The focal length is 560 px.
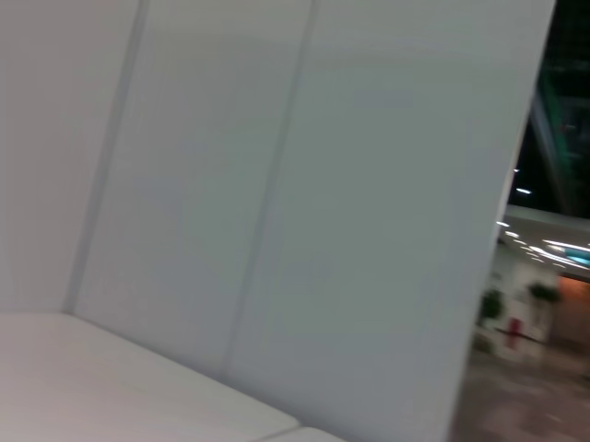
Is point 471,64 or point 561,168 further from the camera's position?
point 561,168

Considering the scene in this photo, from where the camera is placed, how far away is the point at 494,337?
5.445 metres

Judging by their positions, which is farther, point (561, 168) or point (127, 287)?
point (561, 168)

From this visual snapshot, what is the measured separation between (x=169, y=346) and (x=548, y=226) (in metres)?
5.175

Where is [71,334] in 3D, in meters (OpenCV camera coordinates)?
(-0.409, 0.209, 1.066)

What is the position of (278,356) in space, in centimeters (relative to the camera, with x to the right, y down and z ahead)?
(-1.7, 23.4, 98.8)

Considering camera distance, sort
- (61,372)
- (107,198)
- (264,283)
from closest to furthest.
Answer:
(61,372) < (264,283) < (107,198)

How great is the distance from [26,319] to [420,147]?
2.623 ft

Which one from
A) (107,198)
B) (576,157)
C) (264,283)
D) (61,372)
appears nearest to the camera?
(61,372)

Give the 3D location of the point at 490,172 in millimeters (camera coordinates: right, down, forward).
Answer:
(303, -77, 848)

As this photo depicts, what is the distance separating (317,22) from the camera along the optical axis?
1020 mm

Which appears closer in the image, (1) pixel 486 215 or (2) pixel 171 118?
(1) pixel 486 215

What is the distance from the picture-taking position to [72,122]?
1.103 meters

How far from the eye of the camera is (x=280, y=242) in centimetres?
101.2

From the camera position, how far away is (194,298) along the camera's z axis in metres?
1.091

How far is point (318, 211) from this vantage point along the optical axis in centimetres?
98.1

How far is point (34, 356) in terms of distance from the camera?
880 mm

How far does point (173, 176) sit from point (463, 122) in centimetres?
57.2

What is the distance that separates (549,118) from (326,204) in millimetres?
5020

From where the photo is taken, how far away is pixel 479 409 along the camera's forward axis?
13.374 feet

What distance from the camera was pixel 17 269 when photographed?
3.521 feet

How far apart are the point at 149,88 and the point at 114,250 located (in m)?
0.348

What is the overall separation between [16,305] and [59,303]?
9.6 cm
